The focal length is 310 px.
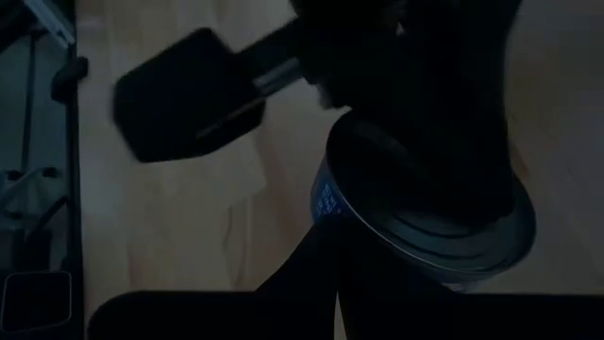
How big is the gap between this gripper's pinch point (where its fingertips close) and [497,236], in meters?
0.067

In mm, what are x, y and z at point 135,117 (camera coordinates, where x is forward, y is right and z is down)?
(98, -54, -17)

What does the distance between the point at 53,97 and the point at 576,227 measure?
0.492 meters

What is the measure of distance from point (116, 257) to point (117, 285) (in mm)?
23

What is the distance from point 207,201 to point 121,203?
0.096 metres

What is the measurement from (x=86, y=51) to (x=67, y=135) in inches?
4.34

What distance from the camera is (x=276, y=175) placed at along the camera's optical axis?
0.213 metres

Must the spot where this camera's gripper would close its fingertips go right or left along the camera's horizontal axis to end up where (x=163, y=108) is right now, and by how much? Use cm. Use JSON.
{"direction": "left", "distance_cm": 5.6}

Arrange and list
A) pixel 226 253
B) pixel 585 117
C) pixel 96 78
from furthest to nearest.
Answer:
pixel 96 78, pixel 226 253, pixel 585 117

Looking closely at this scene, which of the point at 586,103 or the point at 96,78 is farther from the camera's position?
the point at 96,78

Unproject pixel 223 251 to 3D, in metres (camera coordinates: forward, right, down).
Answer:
(0.214, -0.056, 0.057)

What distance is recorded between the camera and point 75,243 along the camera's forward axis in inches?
10.96

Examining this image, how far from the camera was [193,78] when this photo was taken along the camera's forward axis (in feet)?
0.322

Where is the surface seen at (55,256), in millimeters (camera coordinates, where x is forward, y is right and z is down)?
(279, -229, 79)

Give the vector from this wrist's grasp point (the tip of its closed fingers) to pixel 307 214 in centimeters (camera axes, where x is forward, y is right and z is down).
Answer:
(8.7, -0.8, 1.0)

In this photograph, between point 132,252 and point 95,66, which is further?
point 95,66

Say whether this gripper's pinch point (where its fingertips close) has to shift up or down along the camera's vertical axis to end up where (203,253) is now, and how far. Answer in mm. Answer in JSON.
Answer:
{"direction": "down", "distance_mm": 41}

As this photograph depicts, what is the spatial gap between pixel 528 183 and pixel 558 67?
66 mm

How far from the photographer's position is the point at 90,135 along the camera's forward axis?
0.316 metres

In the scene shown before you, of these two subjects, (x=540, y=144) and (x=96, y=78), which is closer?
(x=540, y=144)

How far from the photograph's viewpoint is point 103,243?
26.4cm

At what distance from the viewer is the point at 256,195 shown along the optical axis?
21.5 cm

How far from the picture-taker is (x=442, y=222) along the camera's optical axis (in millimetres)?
110

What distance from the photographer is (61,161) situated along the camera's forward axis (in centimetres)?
32.3

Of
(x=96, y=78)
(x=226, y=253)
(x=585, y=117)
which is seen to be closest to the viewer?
(x=585, y=117)

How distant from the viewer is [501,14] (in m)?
0.092

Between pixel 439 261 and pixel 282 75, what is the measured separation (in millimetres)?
83
